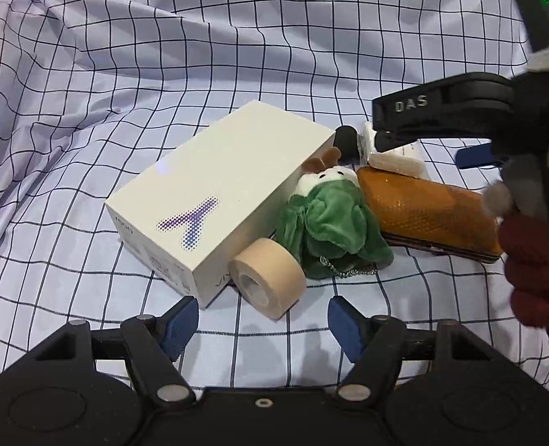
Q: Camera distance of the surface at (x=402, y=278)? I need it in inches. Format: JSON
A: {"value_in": 8.4}
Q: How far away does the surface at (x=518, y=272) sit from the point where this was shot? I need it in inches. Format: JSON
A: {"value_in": 4.9}
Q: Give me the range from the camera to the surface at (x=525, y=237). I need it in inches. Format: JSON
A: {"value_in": 4.6}
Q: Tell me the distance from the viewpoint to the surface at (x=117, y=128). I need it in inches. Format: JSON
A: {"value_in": 12.7}
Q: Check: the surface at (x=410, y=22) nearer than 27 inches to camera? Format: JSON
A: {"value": true}
